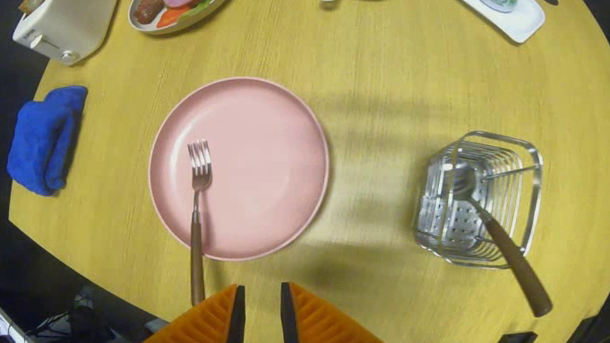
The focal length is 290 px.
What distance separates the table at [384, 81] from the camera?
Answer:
Around 29.4 centimetres.
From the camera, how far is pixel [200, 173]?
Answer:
Estimated at 30.8 centimetres.
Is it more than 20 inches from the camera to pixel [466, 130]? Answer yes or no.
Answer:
No
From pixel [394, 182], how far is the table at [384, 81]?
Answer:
Somewhere around 12.3 centimetres.
